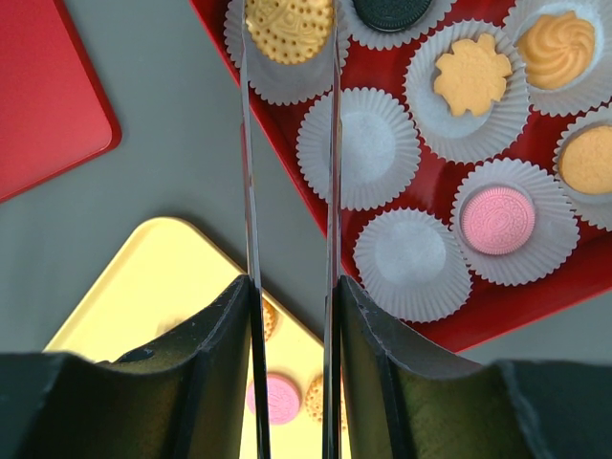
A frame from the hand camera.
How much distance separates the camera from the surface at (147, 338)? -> ~31.0 centimeters
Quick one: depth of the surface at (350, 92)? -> ~22.3 centimeters
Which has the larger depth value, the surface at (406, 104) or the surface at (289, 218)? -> the surface at (289, 218)
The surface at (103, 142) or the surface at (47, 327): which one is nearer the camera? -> the surface at (103, 142)
